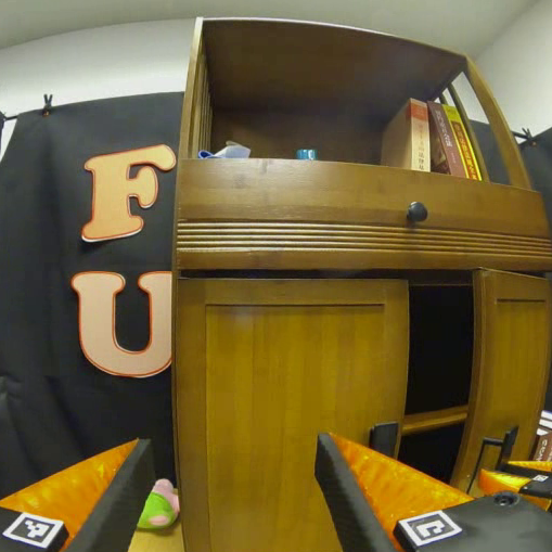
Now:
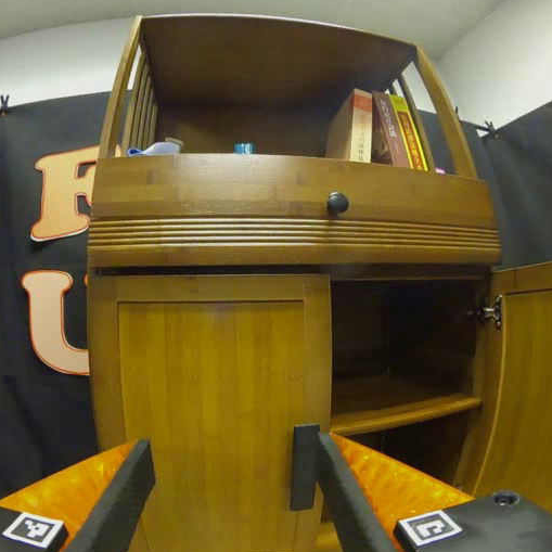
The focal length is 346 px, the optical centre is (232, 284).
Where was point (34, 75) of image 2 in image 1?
[74, 75]
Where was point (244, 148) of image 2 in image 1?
[307, 154]
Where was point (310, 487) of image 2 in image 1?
hidden
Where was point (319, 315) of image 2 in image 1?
[398, 318]
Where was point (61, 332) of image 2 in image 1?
[112, 334]
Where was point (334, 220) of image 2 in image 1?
[412, 228]
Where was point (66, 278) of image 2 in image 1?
[119, 279]
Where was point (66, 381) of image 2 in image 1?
[115, 383]
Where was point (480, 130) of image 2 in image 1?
[519, 137]
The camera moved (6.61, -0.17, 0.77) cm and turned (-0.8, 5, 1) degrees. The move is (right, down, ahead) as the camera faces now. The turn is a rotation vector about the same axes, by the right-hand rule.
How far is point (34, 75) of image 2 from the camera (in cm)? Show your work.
In image 1: (74, 75)
Lens distortion: too large to triangulate
Depth by eye ≈ 102.9 cm
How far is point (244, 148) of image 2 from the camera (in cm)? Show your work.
In image 1: (307, 154)
Lens distortion: too large to triangulate
Depth by eye ≈ 64.7 cm
